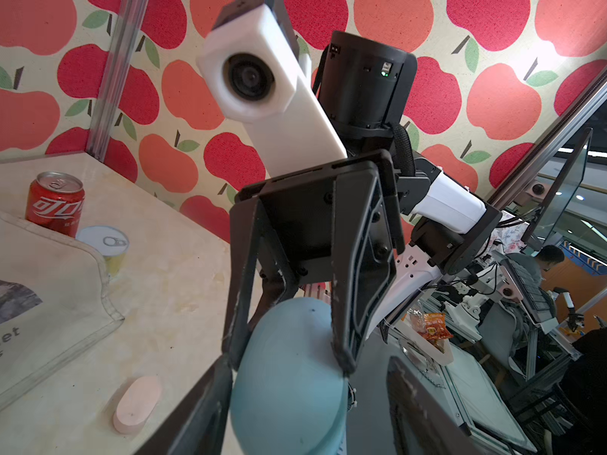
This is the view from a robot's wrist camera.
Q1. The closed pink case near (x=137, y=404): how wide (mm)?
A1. 42 mm.

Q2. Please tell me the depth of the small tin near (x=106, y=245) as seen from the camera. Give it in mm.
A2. 434 mm.

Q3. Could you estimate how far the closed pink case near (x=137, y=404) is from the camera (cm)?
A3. 32.6 cm.

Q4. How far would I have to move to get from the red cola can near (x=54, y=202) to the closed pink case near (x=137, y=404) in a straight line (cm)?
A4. 31.2 cm.

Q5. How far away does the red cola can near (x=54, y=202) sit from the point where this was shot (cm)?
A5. 39.6 cm.

